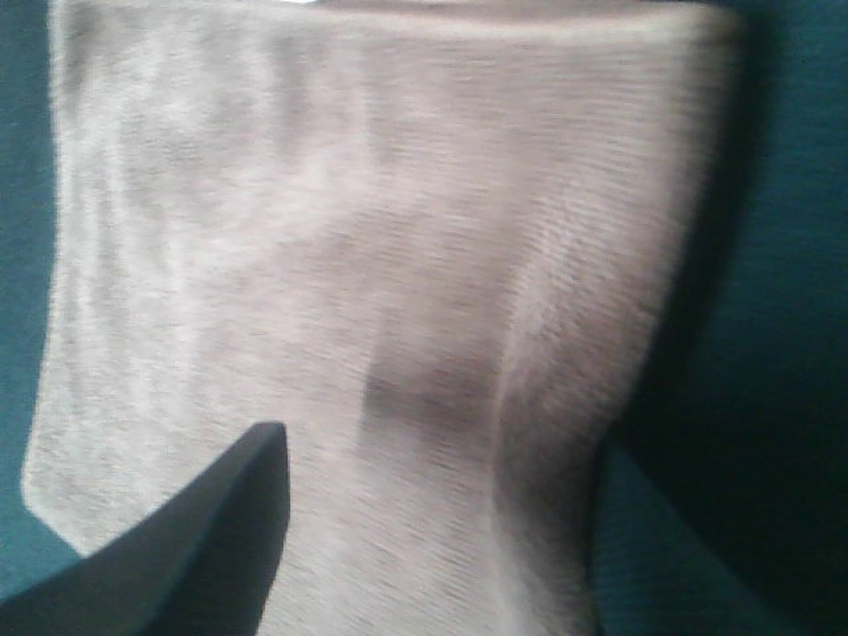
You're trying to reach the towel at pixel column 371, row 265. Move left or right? Left, I think.
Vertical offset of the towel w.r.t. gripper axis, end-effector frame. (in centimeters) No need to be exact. It's 3 cm up.
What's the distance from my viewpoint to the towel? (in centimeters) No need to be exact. 13 cm or so.
